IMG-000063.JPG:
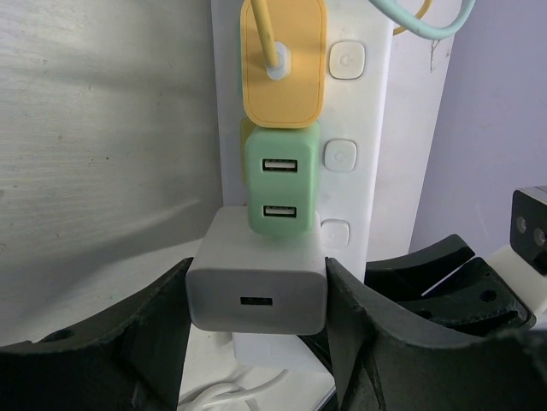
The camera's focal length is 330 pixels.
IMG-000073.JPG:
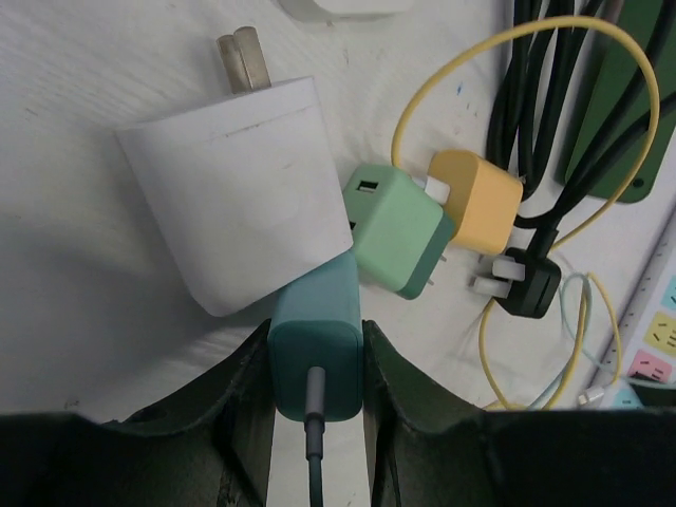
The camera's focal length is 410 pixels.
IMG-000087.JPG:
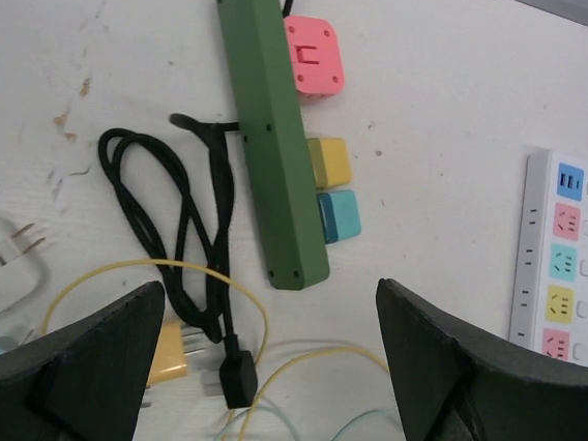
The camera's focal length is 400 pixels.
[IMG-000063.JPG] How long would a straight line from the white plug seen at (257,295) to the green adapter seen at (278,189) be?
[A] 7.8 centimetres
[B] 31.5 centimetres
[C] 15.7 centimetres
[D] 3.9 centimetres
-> D
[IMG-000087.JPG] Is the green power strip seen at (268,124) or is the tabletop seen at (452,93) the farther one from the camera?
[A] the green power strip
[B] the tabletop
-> B
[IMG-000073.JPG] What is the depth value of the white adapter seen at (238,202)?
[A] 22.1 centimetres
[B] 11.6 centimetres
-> B
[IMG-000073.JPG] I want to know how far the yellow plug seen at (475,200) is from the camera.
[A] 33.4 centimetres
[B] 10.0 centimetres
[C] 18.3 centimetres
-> C
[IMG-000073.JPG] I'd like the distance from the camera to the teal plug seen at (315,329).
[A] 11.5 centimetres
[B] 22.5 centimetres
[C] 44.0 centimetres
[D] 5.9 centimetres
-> A
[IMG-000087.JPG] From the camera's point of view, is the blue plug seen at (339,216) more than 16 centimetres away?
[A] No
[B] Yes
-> B
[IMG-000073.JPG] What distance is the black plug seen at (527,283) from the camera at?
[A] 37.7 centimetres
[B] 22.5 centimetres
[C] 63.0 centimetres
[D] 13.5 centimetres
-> B
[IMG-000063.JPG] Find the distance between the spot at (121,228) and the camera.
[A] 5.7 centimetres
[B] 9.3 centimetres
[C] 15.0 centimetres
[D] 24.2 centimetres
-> C
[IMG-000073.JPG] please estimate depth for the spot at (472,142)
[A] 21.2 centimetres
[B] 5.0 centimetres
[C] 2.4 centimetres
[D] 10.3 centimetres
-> A
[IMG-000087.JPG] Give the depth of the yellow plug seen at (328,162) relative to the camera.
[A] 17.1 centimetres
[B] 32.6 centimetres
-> B
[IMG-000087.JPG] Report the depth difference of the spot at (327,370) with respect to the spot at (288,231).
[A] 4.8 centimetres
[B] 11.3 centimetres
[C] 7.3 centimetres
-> A
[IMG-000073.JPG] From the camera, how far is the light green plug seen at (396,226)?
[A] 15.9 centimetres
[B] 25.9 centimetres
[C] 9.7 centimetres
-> A
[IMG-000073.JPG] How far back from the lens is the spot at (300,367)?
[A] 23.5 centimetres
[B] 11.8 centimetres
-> B
